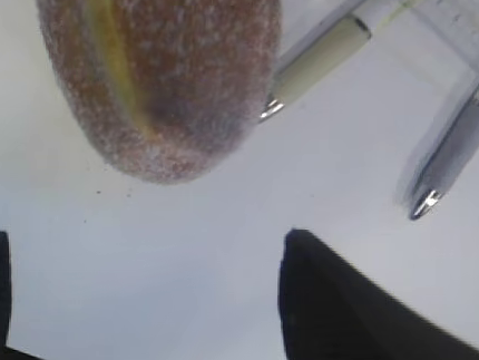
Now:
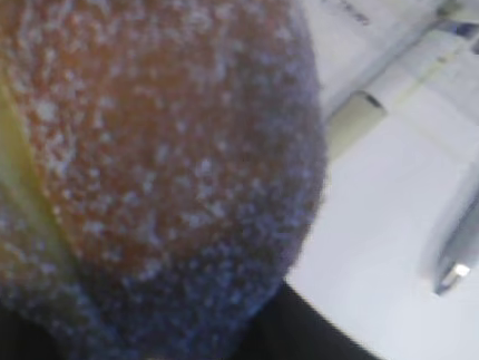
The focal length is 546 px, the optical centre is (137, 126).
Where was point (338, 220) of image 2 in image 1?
[320, 143]
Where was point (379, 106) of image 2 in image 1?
[365, 29]
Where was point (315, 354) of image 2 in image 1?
on the gripper
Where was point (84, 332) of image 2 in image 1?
moved
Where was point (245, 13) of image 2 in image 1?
moved
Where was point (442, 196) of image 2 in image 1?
[420, 124]
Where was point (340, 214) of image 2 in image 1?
[323, 138]
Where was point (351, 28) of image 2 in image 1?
out of view
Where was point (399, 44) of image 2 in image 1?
out of view
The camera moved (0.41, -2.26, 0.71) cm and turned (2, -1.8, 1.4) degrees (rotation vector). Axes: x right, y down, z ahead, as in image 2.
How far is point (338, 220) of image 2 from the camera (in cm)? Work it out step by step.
Same point in image 1: (320, 143)
Lens distortion: small
Corrected for the turn = (320, 143) rotated by (-2, 1.8, -1.4) degrees = (340, 158)
Disparity in y = 158 - 220 = -62 px
Pixels from centre = 158 - 126 = 32 px
Depth = (focal length · move down - pixels from centre · move ahead) / disparity = (546 · (-2.26) - 32 · 0.71) / (-62) = (-1233.96 - 22.72) / (-62) = -1256.68 / (-62) = 20.3 cm
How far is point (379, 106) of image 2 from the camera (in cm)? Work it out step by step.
Same point in image 1: (365, 29)
Lens distortion: small
Corrected for the turn = (365, 29) rotated by (-2, 1.8, -1.4) degrees = (382, 42)
Disparity in y = 42 - 106 = -64 px
Pixels from centre = 42 - 126 = -84 px
Depth = (focal length · move down - pixels from centre · move ahead) / disparity = (546 · (-2.26) - (-84) · 0.71) / (-64) = (-1233.96 - (-59.64)) / (-64) = -1174.32 / (-64) = 18.3 cm
